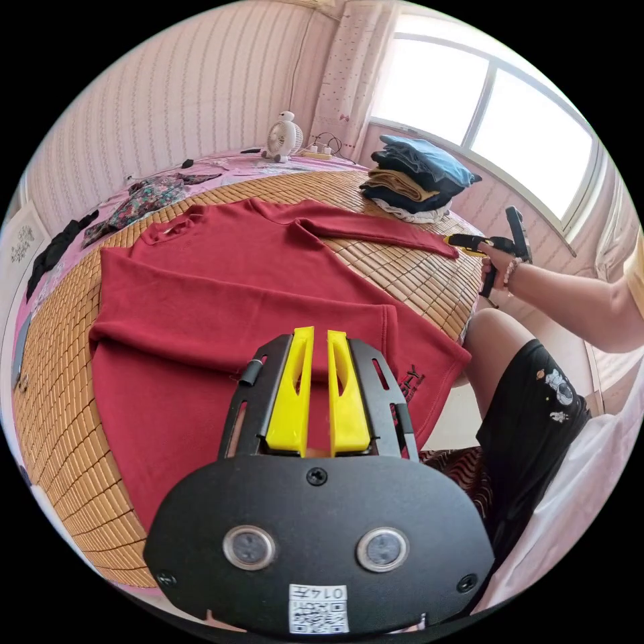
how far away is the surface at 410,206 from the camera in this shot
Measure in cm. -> 50.5
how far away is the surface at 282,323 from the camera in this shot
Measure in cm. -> 25.5
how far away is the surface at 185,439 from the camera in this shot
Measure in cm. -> 15.5
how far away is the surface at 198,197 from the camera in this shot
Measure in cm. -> 48.6
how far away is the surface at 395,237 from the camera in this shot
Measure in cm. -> 44.1
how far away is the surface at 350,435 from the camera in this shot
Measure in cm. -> 6.4
